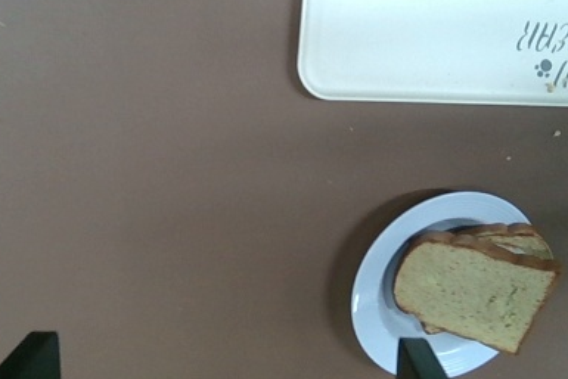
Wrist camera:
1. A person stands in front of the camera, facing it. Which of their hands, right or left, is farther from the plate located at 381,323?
right
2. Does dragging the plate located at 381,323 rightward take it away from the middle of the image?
yes
